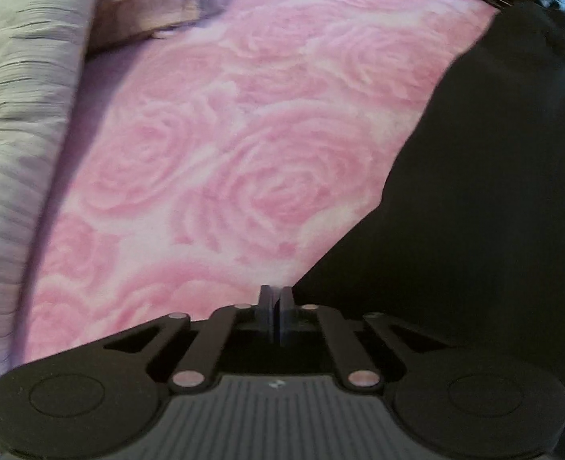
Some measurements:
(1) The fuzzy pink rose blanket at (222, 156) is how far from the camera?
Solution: 20 cm
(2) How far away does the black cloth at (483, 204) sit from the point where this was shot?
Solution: 14 cm
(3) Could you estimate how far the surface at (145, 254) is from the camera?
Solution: 19 cm
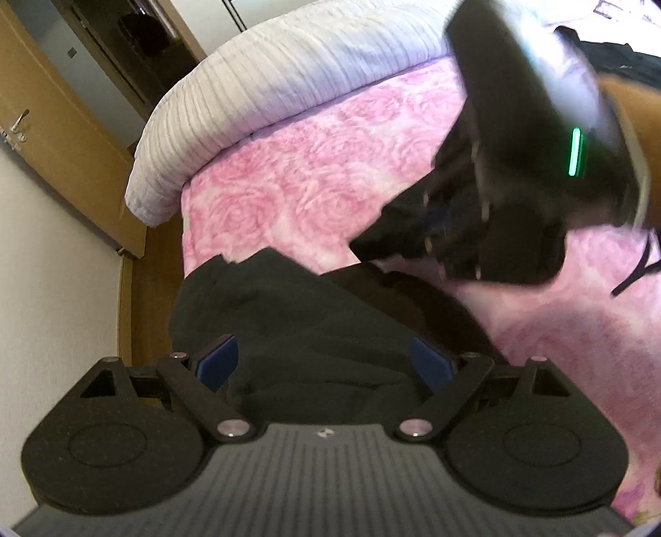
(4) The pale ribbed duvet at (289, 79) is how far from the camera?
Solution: 49 cm
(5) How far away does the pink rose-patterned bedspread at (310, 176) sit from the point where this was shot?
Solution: 44 cm
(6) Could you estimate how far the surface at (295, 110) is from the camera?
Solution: 53 cm
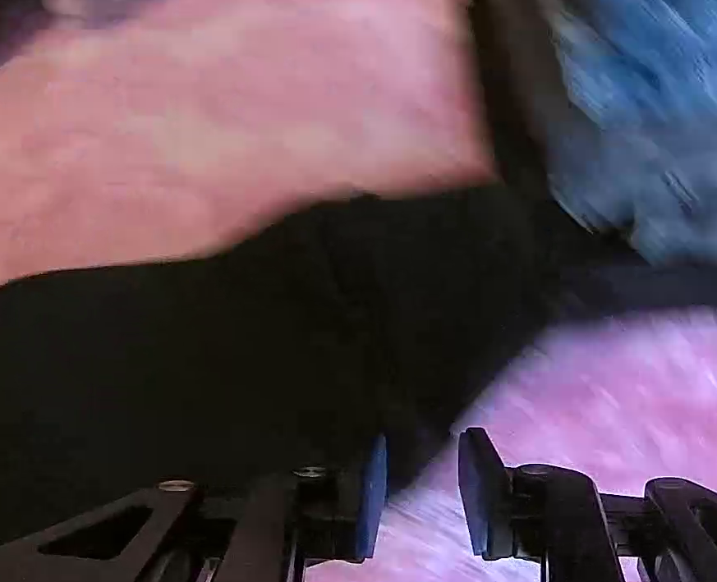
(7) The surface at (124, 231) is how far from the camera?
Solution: 31 cm
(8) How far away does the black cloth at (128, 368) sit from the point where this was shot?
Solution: 25 cm
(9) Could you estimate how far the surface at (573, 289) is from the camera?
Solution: 22 cm
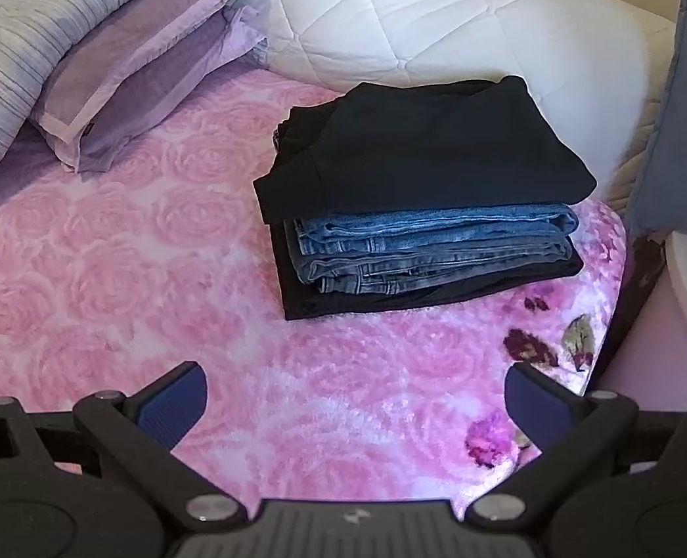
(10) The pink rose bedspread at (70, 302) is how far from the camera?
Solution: 56 cm
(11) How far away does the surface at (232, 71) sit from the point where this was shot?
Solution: 87 cm
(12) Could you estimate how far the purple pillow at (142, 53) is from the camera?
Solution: 67 cm
